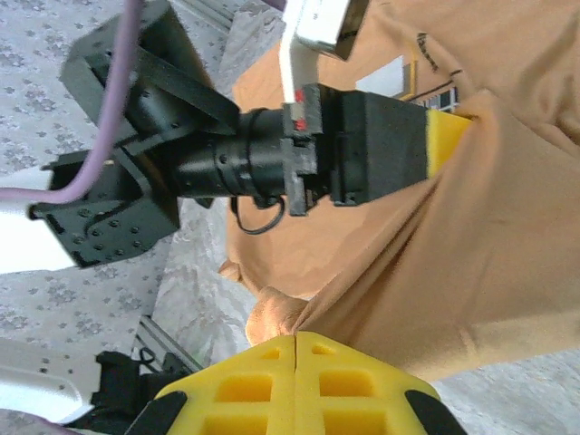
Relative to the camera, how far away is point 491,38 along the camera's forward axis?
0.895ft

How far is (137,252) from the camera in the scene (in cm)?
24.4

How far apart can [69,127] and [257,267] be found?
52.5 centimetres

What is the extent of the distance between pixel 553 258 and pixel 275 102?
0.43 m

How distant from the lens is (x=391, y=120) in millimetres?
182

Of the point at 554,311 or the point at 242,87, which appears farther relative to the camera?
the point at 242,87

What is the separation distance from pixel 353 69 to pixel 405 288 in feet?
1.05

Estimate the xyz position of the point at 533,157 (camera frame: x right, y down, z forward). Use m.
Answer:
(0.128, -0.032, 0.185)

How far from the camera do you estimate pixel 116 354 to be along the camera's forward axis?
1.500 ft

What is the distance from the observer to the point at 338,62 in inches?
16.83

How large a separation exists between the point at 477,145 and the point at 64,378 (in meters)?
0.45

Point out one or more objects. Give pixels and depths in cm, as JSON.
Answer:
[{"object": "shirt", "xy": [507, 236], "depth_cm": 17.4}]

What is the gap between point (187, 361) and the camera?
536 millimetres

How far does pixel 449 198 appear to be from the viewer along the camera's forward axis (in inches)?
6.83

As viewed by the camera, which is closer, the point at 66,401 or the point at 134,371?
the point at 66,401

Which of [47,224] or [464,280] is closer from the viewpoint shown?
[464,280]

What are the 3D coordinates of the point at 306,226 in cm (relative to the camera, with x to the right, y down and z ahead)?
(1.7, 0.9, 38.9)

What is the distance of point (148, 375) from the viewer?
0.48 m
